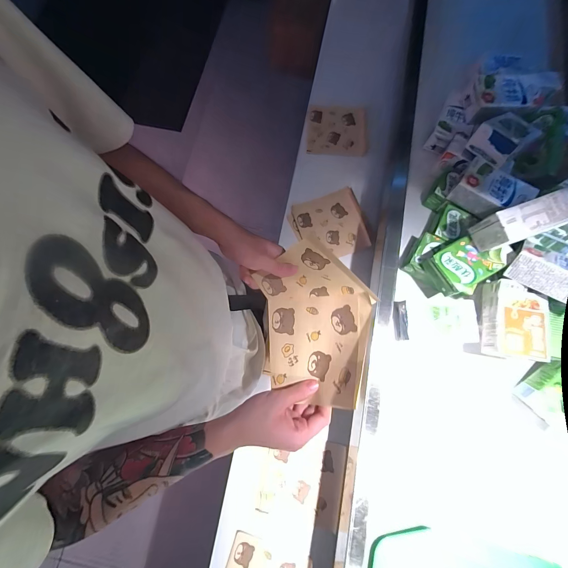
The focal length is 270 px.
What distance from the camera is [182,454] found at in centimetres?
30.3

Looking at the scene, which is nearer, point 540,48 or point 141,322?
point 141,322

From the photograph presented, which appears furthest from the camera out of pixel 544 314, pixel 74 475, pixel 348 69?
pixel 348 69

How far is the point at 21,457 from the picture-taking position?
0.16m

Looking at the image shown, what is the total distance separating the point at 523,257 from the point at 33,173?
524mm

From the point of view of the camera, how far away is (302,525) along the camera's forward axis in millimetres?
492

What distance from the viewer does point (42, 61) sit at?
0.714 ft

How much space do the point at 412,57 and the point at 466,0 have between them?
279 mm

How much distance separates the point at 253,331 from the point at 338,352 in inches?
6.60

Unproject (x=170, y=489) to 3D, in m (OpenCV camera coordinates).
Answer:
(-0.652, 1.180, 1.567)

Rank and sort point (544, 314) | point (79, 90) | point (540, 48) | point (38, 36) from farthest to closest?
point (540, 48), point (544, 314), point (79, 90), point (38, 36)

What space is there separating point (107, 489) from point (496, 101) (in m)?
0.78

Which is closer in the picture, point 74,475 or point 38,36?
point 38,36

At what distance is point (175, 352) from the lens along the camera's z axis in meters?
0.28

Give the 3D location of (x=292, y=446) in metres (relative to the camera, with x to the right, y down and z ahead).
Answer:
(0.010, 0.185, 0.311)

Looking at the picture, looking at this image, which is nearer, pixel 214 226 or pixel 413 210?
pixel 214 226

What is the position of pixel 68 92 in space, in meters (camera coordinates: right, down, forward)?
(-0.192, -0.170, 0.243)

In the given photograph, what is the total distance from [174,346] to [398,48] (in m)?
1.25

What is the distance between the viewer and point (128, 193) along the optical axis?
0.24 m

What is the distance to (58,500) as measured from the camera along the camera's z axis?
0.28m

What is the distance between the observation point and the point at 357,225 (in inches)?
24.38

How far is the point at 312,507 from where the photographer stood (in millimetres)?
497

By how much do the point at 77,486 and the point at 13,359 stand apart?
0.23m
